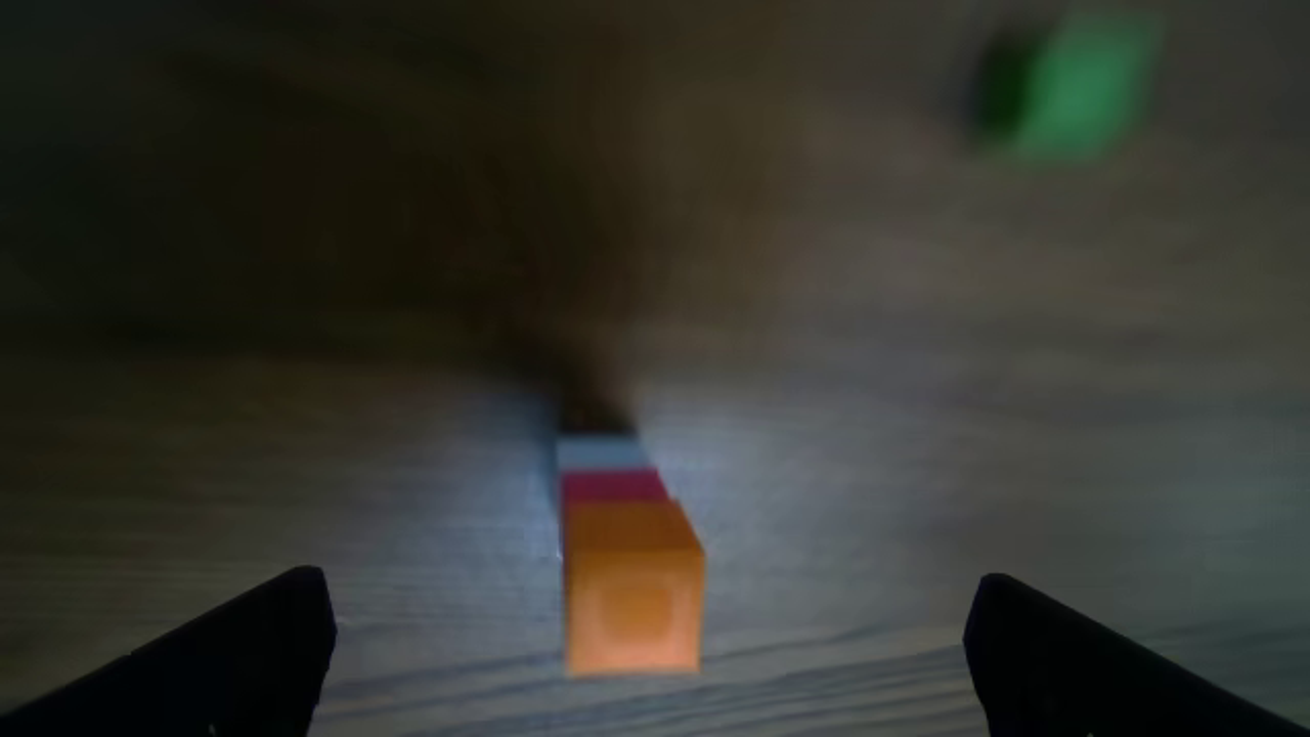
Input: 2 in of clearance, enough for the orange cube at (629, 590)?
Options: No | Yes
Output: Yes
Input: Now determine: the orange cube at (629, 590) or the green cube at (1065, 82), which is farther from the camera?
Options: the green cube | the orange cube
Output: the green cube
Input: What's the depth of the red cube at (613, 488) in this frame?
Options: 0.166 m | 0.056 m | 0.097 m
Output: 0.166 m
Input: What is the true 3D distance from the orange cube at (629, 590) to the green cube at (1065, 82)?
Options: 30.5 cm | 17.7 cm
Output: 17.7 cm
